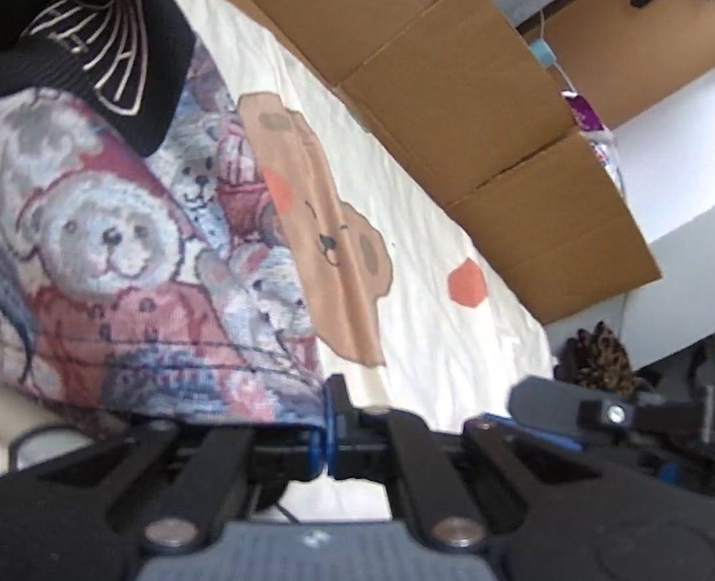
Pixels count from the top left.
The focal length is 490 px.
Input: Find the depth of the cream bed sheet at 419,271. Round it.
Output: 0.49 m
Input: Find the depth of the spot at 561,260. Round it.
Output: 0.61 m
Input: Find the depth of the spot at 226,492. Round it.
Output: 0.07 m
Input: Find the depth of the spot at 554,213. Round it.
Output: 0.57 m
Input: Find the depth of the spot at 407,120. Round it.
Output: 0.55 m
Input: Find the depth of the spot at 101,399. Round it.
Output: 0.10 m
